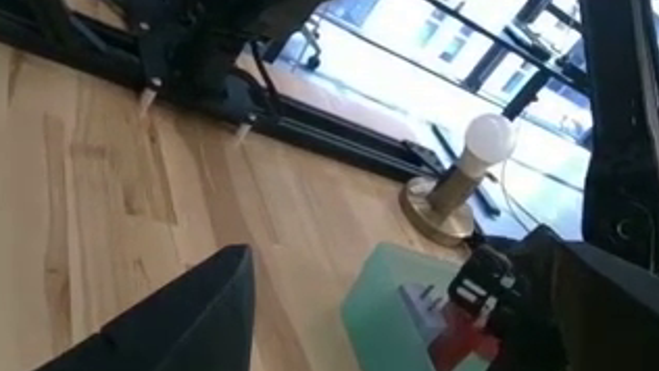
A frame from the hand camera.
the surface at (355, 55) camera range (cm): 349.5
the surface at (84, 84) distance from lens (cm): 60.6
lens-to-surface at (322, 328) distance (cm): 54.7
more distant: the surface at (380, 365) or the surface at (240, 32): surface at (240, 32)
the surface at (157, 221) to the surface at (322, 328) dist (cm): 15.4
d(the surface at (84, 84), the surface at (380, 365)) (cm): 35.4
point-to-point distance the surface at (386, 326)–the surface at (355, 55) (cm): 306.0
